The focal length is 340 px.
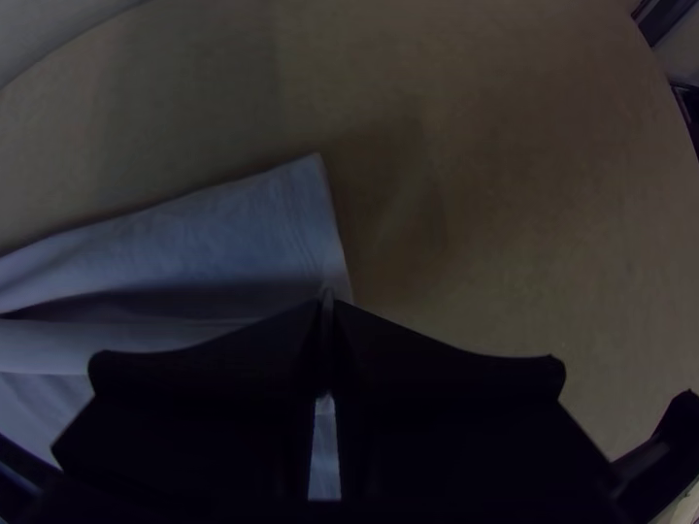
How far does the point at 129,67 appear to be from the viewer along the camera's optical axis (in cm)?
14.7

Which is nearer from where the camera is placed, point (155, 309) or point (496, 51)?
point (155, 309)

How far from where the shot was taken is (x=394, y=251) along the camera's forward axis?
143 millimetres

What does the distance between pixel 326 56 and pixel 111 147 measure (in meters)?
0.13

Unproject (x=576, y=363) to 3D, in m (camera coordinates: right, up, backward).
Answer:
(0.119, -0.057, -0.140)

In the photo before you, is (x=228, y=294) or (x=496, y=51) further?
(x=496, y=51)

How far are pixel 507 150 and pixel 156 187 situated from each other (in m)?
0.18

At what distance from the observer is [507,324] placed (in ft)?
0.46

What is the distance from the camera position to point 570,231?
144 mm

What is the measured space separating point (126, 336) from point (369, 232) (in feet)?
0.40

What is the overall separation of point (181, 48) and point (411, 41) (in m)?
0.14

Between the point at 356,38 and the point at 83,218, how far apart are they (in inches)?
7.19

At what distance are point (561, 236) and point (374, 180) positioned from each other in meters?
0.10

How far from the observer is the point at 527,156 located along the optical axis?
0.15 meters

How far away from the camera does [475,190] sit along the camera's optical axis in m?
0.14

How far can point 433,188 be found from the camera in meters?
0.14

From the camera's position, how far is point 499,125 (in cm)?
14.7

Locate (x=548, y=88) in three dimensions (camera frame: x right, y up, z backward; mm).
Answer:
(118, 95, -149)

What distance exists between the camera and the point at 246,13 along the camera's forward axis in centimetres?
15.0

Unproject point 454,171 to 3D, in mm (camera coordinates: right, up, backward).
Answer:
(49, 41, -145)
